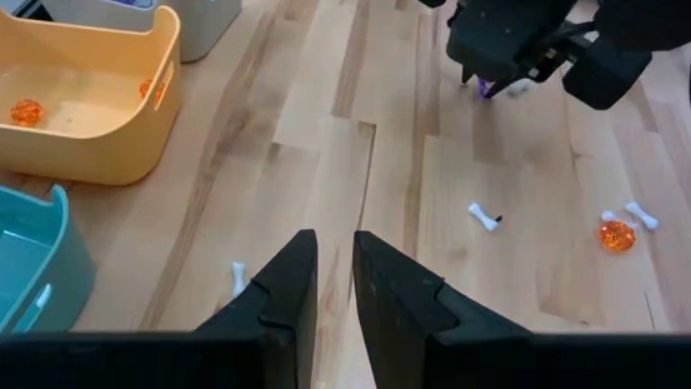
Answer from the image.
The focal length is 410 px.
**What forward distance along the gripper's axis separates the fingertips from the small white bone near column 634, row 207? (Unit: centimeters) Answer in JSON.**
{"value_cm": 20.3}

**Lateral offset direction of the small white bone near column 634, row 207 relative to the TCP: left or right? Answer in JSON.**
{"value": "right"}

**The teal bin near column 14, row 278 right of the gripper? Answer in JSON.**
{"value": false}

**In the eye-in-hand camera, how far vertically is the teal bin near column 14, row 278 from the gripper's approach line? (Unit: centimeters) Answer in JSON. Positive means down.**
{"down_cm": 10.1}

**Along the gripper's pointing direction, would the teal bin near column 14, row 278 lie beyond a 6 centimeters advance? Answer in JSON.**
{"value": true}

